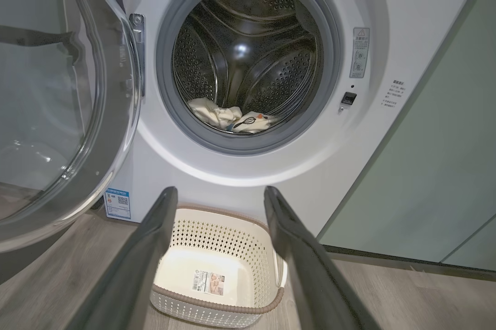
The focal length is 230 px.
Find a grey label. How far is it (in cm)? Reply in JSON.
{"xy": [360, 50], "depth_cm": 36.5}
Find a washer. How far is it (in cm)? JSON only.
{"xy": [148, 151], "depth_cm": 49.9}
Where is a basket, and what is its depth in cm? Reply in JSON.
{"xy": [222, 306], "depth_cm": 38.7}
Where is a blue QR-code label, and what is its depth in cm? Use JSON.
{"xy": [118, 204], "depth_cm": 61.2}
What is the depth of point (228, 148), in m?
0.50
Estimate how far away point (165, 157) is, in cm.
50.6
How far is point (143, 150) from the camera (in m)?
0.50
